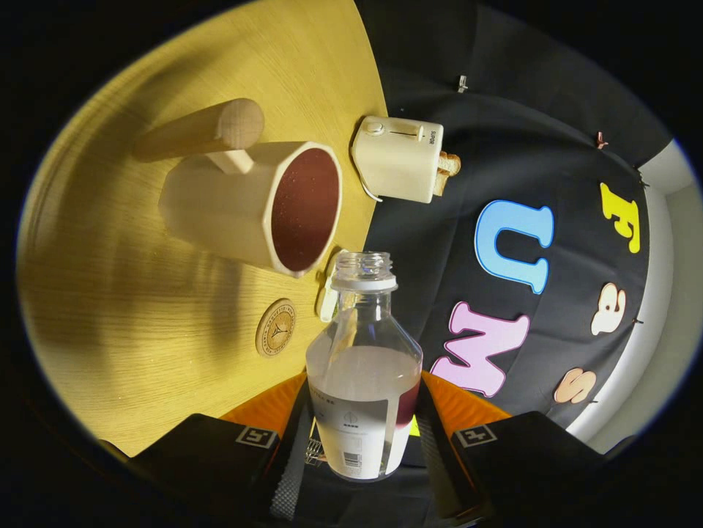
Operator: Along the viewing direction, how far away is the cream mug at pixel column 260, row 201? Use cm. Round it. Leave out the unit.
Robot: 8
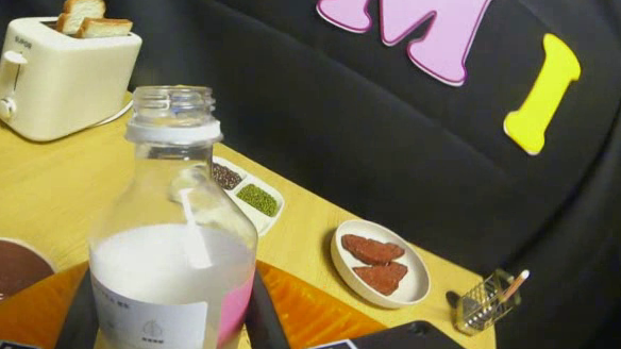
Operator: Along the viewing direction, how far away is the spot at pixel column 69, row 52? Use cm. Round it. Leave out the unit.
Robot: 32
